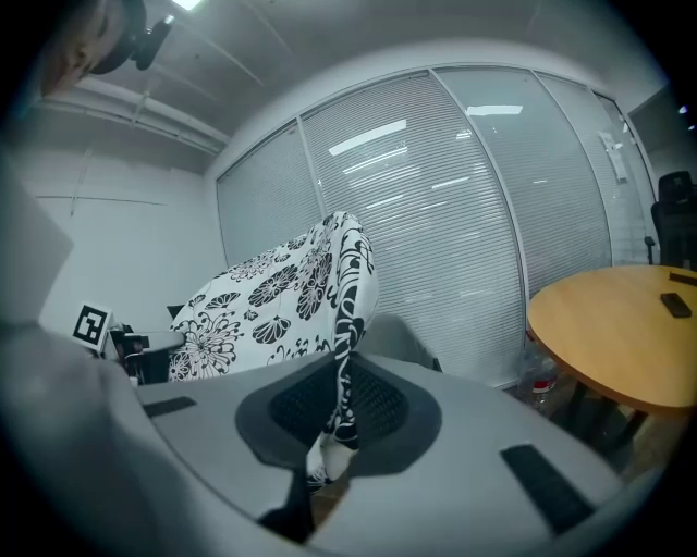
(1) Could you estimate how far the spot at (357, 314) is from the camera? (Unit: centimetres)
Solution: The spot at (357, 314) sits about 8.6 centimetres away.
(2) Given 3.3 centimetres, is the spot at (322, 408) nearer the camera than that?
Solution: no
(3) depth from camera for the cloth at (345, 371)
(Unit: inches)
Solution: I'd say 2.9 inches.
